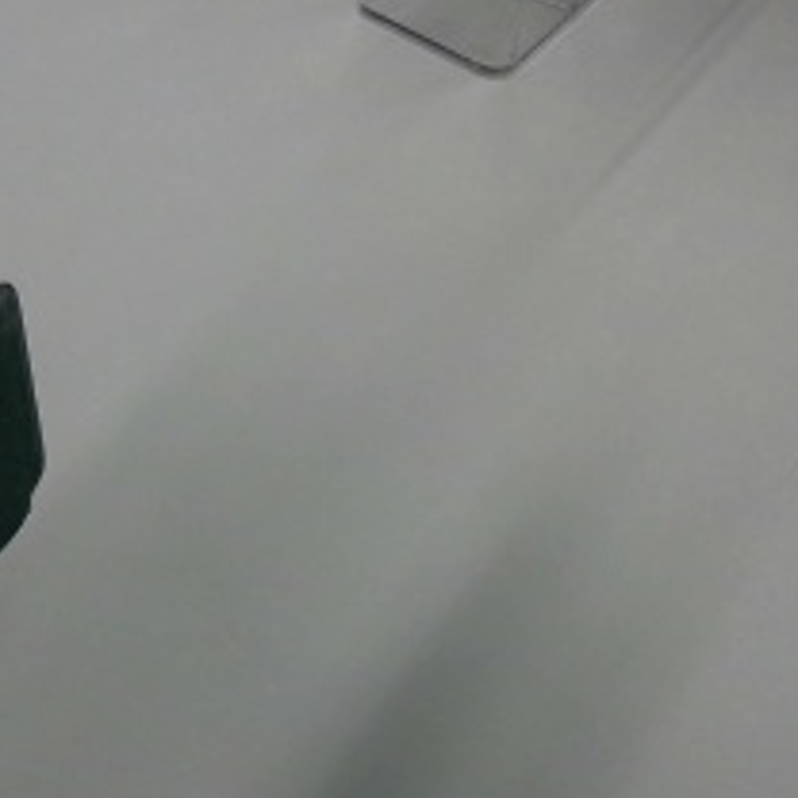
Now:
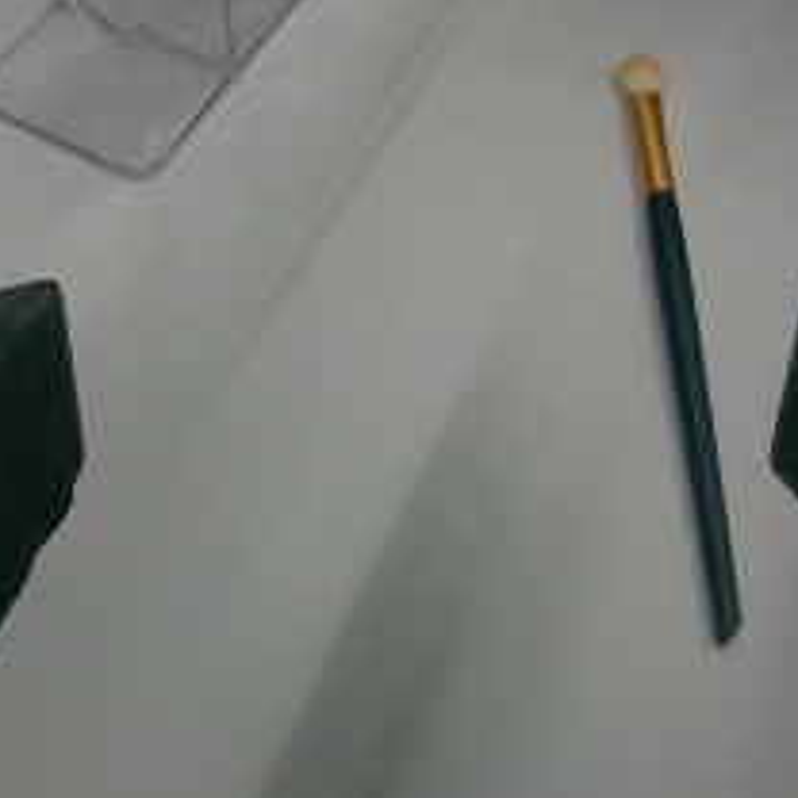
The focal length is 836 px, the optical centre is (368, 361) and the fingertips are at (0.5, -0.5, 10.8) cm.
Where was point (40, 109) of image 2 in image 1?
[417, 18]
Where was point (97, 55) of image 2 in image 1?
out of view
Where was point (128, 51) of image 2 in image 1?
out of view
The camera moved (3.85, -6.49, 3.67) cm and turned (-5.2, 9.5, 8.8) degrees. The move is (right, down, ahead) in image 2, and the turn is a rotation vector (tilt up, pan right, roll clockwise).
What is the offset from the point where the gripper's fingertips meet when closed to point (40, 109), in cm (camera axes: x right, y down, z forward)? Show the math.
Same point in image 1: (417, 18)
Lens distortion: small
Without the rotation = (417, 18) rotated by (5.2, -9.5, -8.8) degrees = (215, -71)
Shift in y = -71 − 109 = -180 px
Pixels from centre = -71 − 361 = -432 px
Depth = (focal length × move down − pixels from centre × move ahead) ÷ shift = (836 × (-6.49) − (-432) × 3.67) ÷ (-180) = (-5425.64 − (-1585.44)) ÷ (-180) = -3840.2 ÷ (-180) = 21.3 cm
Right of the camera = (x − centre x) × depth ÷ focal length = (40 − 368) × 21.3 ÷ 836 = -8.4 cm
Down from the camera = (y − centre y) × depth ÷ focal length = (109 − 361) × 21.3 ÷ 836 = -6.4 cm
From the fingertips = (right, down, depth) − fingertips = (-8.4, -6.4, 21.3) − (0.5, -0.5, 10.8) = (-8.9, -5.9, 10.5) cm
Is that point where the fingertips would close? no
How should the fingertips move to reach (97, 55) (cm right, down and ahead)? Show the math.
Same point in image 1: out of view, so can't triangulate
Estimated depth ≈ 18.1 cm
Right of the camera = (x − centre x) × depth ÷ focal length = (97 − 368) × 18.1 ÷ 836 = -5.9 cm
Down from the camera = (y − centre y) × depth ÷ focal length = (55 − 361) × 18.1 ÷ 836 = -6.6 cm
From the fingertips = (right, down, depth) − fingertips = (-5.9, -6.6, 18.1) − (0.5, -0.5, 10.8) = (-6.4, -6.1, 7.3) cm
Is that point where the fingertips would close? no
